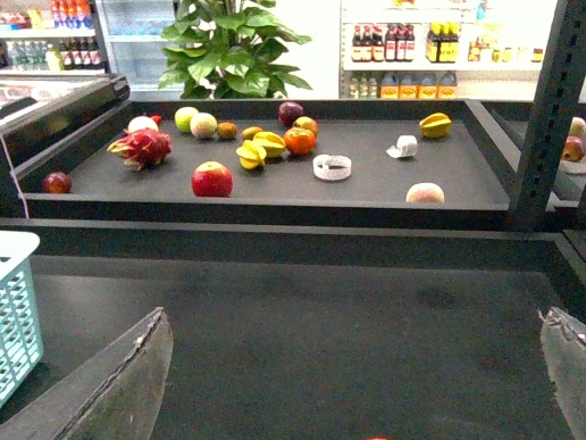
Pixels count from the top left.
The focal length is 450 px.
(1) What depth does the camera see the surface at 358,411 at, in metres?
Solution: About 0.588 m from the camera.
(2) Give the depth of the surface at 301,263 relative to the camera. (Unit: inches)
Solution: The camera is 33.8 in from the surface at 301,263.
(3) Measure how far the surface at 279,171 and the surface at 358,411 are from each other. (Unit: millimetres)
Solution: I get 771 mm.
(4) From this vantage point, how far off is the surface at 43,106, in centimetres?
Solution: Around 137.9 cm.
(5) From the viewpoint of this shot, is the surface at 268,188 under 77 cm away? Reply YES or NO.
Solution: NO
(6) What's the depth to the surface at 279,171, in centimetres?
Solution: Estimated at 124.6 cm.
